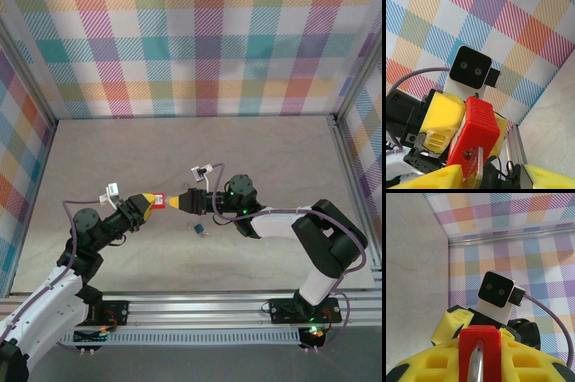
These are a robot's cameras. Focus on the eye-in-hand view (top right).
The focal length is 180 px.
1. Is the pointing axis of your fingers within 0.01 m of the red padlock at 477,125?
Nope
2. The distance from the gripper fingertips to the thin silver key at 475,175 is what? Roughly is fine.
Around 1 cm to the thin silver key at 475,175.
